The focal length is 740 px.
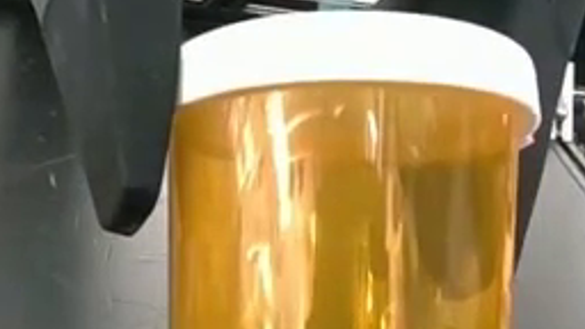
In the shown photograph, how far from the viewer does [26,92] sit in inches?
16.65

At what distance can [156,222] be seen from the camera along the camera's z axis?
33.5cm

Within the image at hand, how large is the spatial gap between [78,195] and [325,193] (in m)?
0.289

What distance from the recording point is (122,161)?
0.252 feet

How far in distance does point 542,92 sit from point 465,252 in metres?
0.039

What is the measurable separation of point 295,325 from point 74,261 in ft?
0.809

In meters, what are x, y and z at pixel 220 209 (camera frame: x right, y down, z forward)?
(-0.008, 0.005, 0.078)

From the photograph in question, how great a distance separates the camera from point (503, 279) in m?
0.081

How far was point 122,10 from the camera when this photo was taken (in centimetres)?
8.1

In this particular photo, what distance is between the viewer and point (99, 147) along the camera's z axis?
0.081 metres

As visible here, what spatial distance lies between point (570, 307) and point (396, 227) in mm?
298

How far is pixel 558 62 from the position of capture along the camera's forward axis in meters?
0.108

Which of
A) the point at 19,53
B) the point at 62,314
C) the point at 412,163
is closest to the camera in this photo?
the point at 412,163

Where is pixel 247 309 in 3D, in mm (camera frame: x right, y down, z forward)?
(-5, 15, 75)

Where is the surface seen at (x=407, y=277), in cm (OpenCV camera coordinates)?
(1.1, 1.1, 7.3)

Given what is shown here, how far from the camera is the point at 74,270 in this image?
11.66 inches

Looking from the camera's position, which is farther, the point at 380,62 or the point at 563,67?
the point at 563,67

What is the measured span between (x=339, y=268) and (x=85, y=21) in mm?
39

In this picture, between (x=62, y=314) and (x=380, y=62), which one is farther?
(x=62, y=314)

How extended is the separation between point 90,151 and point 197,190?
0.043 feet

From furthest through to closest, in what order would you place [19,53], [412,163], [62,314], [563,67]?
[19,53] > [62,314] > [563,67] > [412,163]

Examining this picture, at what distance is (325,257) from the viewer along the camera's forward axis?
0.240 feet

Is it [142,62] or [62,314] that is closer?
[142,62]
